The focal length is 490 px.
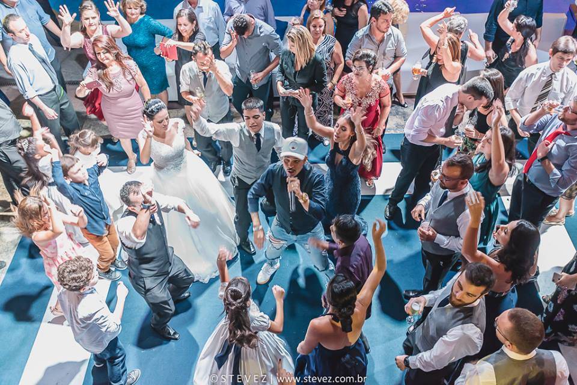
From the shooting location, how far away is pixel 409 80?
6.41m

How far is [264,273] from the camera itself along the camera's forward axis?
13.4 feet

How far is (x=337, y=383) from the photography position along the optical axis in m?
2.75

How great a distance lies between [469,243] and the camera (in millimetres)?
2904

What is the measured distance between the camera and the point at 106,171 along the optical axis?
5156mm

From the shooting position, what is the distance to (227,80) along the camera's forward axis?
4.45m

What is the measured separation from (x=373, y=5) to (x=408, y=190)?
190cm

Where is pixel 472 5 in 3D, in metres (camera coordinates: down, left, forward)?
(-2.70, -2.66, 7.03)

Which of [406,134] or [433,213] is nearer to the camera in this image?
[433,213]

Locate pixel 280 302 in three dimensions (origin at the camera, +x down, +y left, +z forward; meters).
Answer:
(0.65, 0.04, 2.90)

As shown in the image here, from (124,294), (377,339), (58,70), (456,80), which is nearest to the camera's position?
(124,294)

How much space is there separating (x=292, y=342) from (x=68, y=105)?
139 inches

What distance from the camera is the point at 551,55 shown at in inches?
163

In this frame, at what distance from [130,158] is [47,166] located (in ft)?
4.96

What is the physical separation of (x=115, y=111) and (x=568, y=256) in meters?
4.44

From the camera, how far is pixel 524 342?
2346 millimetres

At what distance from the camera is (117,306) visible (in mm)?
3016

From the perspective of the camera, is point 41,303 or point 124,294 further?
point 41,303

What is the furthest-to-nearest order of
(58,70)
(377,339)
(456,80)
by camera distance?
1. (58,70)
2. (456,80)
3. (377,339)

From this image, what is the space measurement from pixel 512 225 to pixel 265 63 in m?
3.08

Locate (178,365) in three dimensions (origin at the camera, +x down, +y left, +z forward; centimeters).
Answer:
(126, 81, 355)

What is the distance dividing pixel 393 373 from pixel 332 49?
3136 mm

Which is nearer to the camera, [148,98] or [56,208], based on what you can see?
[56,208]
